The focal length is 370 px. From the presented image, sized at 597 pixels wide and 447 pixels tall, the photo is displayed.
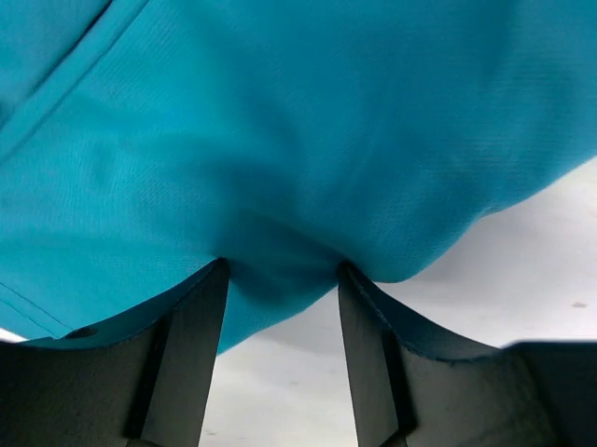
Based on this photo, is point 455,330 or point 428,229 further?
point 455,330

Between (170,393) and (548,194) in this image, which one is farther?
(548,194)

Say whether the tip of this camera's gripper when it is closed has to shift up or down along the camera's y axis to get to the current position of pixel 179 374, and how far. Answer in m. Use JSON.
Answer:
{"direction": "down", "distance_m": 0.020}

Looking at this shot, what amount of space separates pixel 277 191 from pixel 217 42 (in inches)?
1.89

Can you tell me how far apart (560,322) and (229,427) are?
199mm

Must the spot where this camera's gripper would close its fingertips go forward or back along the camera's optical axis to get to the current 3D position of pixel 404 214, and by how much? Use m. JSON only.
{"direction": "back", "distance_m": 0.024}

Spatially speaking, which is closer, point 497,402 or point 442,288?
point 497,402

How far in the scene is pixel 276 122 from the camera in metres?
0.113

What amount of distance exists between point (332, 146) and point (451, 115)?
1.44 inches

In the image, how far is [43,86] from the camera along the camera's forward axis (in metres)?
0.115

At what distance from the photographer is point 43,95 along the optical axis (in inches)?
4.58

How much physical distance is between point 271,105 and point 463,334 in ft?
0.453

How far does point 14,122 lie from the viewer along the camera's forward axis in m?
0.123

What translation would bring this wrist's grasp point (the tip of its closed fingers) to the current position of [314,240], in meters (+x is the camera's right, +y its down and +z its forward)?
(0.012, -0.012, -0.014)

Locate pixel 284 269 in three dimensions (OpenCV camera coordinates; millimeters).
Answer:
(-5, 17, 145)

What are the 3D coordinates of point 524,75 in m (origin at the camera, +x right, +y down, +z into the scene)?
(0.063, -0.042, 0.101)

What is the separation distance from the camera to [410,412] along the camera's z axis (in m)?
0.059

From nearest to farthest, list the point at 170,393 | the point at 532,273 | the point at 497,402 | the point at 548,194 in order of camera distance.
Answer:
the point at 497,402
the point at 170,393
the point at 548,194
the point at 532,273

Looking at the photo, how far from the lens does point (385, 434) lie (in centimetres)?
7.4

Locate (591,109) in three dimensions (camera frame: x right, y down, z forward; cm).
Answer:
(8.4, -3.3, 10.3)

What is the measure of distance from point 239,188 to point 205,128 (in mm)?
22

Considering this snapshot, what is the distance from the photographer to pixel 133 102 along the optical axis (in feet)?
0.376

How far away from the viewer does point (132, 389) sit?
2.61 inches

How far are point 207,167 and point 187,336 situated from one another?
0.055 m

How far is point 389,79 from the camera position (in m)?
0.104

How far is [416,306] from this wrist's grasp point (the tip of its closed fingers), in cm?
6.4

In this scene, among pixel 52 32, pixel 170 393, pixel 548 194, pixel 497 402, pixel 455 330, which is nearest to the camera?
pixel 497 402
